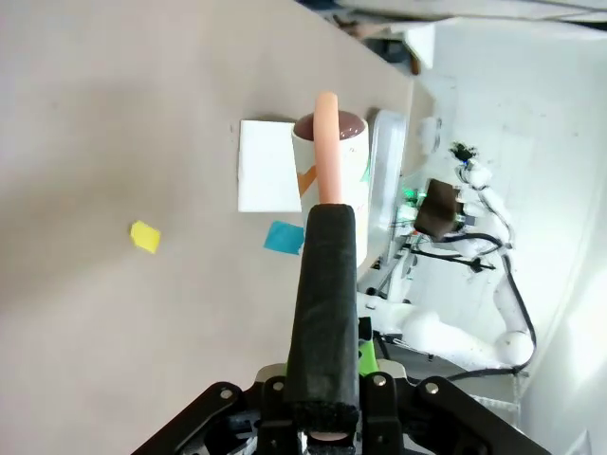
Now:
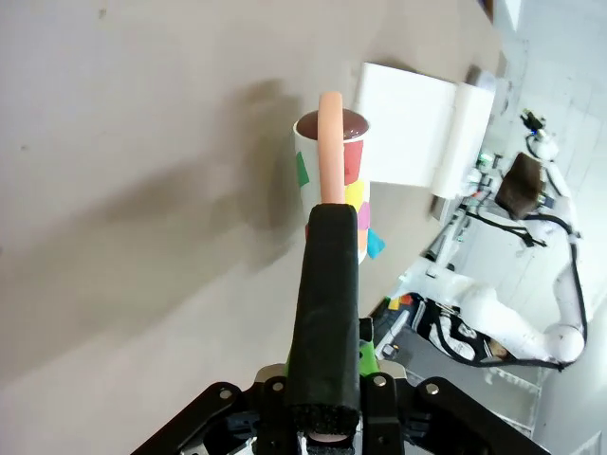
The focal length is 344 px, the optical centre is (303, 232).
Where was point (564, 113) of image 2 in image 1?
[498, 139]
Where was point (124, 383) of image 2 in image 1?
[74, 362]
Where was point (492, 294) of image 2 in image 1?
[434, 316]
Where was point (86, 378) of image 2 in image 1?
[46, 351]
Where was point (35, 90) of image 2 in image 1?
[22, 146]
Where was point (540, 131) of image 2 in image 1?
[470, 160]
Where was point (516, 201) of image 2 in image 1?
[433, 224]
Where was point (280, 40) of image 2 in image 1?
[168, 110]
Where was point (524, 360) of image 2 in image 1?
[476, 371]
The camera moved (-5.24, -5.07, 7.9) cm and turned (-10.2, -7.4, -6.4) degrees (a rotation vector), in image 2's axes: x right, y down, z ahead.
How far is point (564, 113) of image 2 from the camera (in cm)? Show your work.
Same point in image 1: (498, 139)
Lens distortion: too large to triangulate
Estimated depth: about 269.7 cm
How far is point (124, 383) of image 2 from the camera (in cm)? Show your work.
Same point in image 1: (74, 362)
Lens distortion: too large to triangulate
Estimated depth: about 17.9 cm
